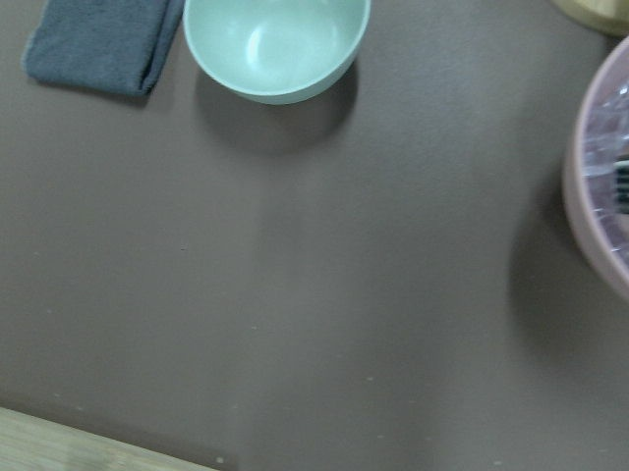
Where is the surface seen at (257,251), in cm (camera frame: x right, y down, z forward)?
(-4.5, 1.4, 35.1)

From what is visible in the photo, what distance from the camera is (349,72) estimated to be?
0.37 metres

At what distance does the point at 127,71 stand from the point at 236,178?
0.14 meters

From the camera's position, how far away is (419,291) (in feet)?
1.07

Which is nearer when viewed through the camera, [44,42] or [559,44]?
[559,44]

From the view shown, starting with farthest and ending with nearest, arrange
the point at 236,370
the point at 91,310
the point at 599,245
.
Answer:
the point at 91,310 > the point at 236,370 > the point at 599,245

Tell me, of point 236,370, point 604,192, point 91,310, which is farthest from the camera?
point 91,310

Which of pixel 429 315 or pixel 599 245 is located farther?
pixel 429 315

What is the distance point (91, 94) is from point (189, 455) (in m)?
0.31

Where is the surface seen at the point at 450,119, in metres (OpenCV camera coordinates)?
(0.103, -0.088, 0.347)

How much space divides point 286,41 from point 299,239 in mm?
167

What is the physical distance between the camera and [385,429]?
0.32 meters

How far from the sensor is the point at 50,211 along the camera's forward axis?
1.260ft

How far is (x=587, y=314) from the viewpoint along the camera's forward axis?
309 mm

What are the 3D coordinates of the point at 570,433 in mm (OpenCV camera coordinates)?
(168, 131, 298)

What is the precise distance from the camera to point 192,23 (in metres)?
0.35

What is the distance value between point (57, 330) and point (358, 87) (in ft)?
1.02

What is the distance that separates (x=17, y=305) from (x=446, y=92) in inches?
15.24

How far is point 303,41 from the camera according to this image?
0.38 m

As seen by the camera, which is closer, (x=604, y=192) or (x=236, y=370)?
(x=604, y=192)

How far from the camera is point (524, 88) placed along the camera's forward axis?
0.34 metres

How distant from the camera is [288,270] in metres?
0.34

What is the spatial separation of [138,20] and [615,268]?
407 mm
